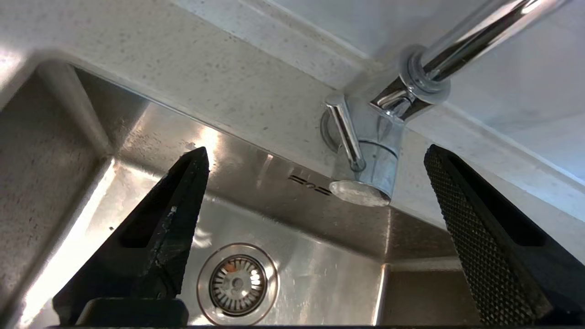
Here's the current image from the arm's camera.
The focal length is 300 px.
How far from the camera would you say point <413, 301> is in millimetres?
426 millimeters
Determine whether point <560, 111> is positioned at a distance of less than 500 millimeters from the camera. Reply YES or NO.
YES
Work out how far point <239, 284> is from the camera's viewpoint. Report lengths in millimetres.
445 millimeters
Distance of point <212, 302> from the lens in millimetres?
426 millimeters
